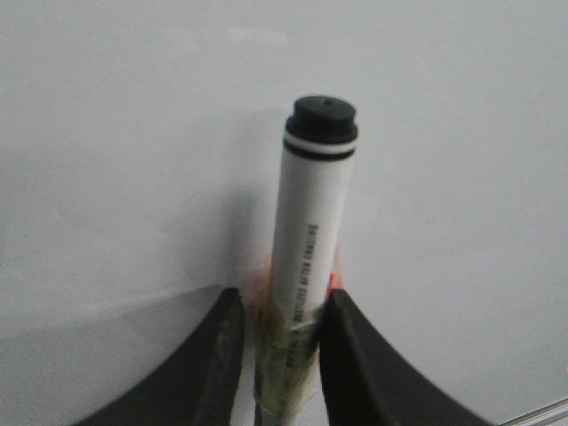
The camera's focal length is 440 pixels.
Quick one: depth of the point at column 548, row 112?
14.5 centimeters
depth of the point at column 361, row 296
15.7 centimeters
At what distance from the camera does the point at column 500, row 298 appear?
19.7 centimeters
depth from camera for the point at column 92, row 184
9.8 centimeters
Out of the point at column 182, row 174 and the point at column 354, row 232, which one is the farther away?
the point at column 354, row 232
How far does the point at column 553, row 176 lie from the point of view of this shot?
16.3 centimeters
